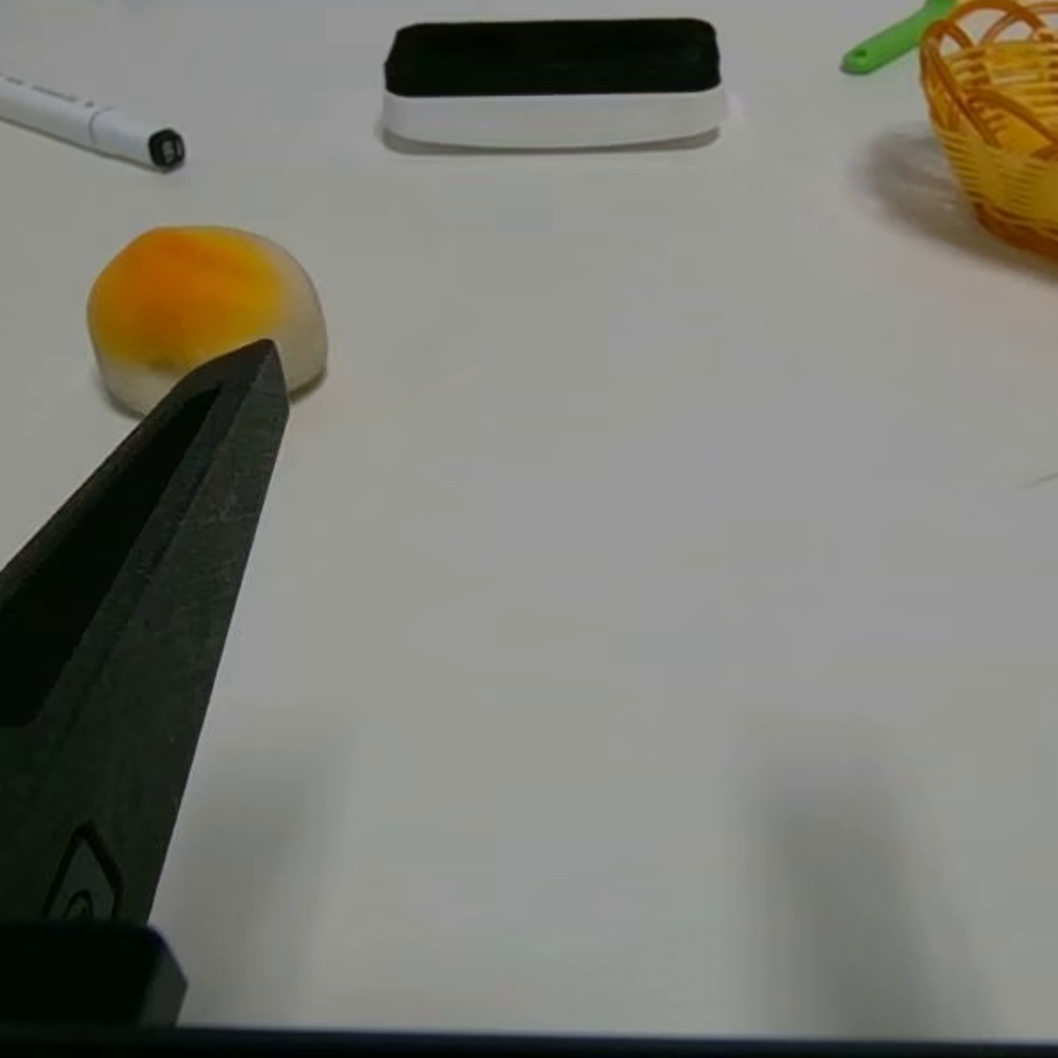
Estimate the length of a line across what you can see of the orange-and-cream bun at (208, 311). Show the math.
Actual size ≈ 5.9 cm
Endpoints: (89, 330), (317, 295)
Size in pixels = sqrt((317 - 89)^2 + (330 - 295)^2) = 231 px
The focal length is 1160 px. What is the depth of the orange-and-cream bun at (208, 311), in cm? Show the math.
Depth = focal length * actual size / size in pixels = 1160 * 5.9 / 231 = 29.6 cm
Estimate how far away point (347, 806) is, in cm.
22.3
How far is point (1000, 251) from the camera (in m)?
0.382
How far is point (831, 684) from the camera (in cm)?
24.4
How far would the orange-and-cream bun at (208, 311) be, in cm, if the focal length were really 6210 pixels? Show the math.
Depth = focal length * actual size / size in pixels = 6210 * 5.9 / 231 = 158.6 cm
